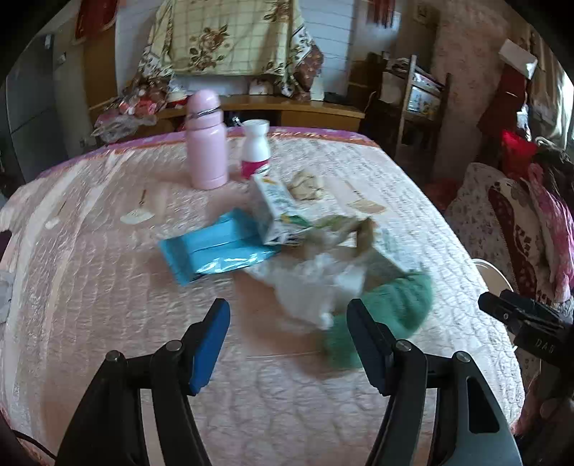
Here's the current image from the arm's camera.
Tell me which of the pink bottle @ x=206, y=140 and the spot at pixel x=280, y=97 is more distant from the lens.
the spot at pixel x=280, y=97
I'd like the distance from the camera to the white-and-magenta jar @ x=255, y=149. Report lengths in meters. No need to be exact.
~0.32 m
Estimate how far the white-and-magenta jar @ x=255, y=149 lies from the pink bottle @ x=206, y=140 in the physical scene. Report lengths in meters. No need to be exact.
~0.08 m
